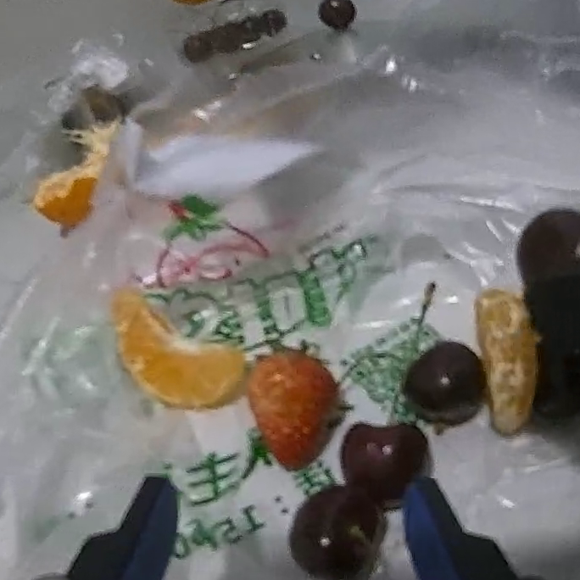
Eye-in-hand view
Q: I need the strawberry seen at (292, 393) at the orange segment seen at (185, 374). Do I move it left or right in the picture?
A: left
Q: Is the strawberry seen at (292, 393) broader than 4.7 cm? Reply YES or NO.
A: NO
